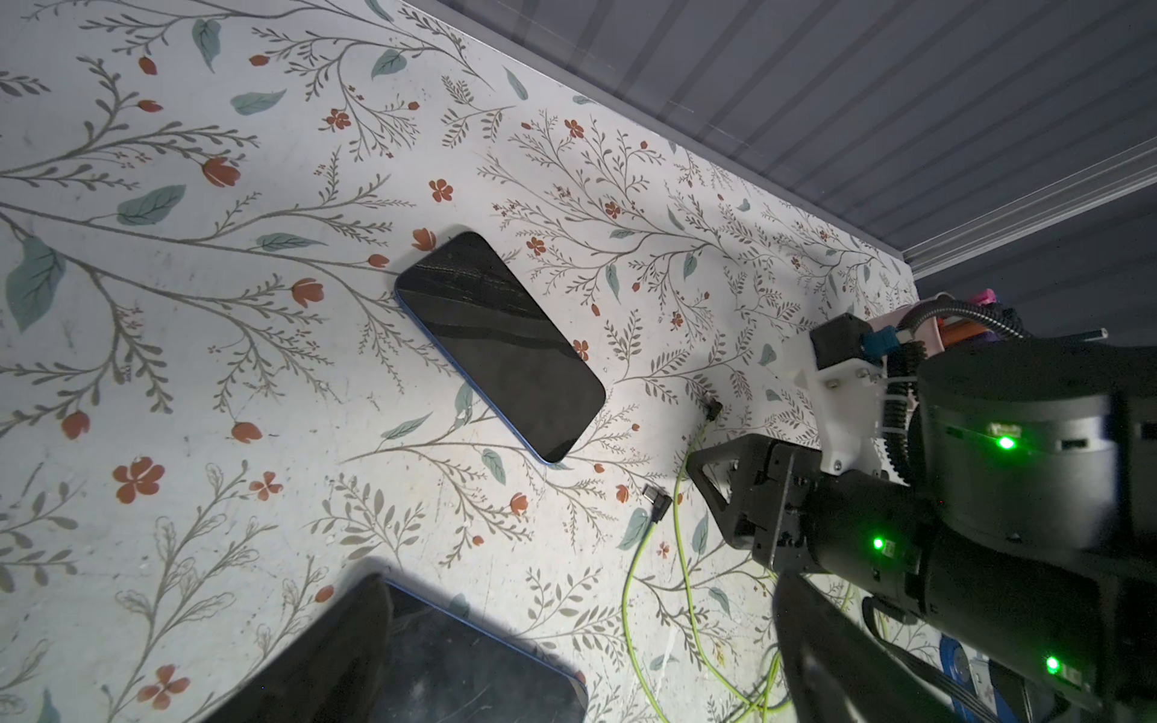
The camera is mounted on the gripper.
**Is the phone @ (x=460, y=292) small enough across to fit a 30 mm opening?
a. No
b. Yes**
a. No

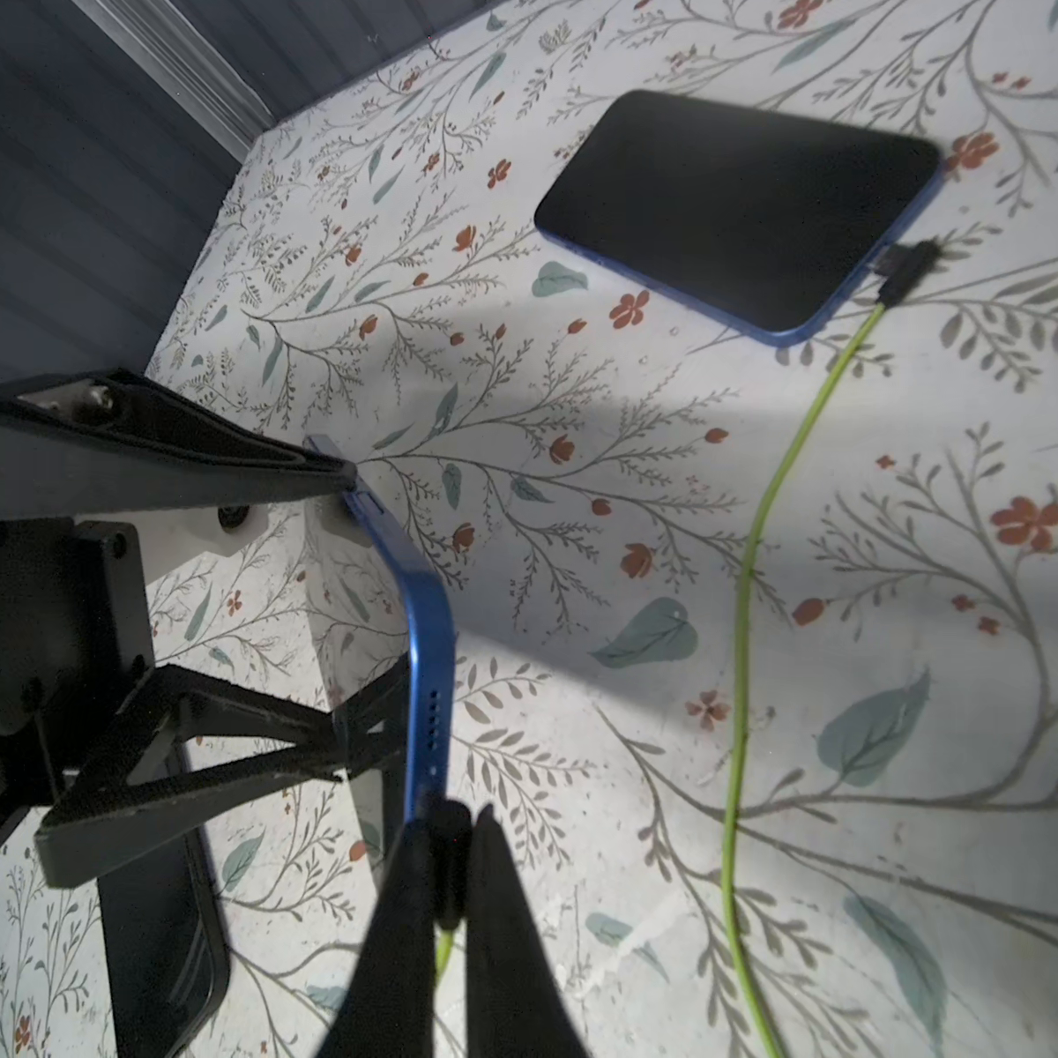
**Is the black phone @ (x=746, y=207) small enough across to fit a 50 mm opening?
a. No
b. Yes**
a. No

